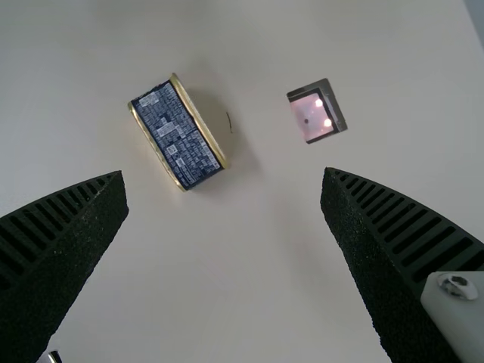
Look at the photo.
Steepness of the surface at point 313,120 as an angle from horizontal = 0 deg
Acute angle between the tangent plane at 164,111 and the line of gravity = 83 deg
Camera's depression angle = 83 deg
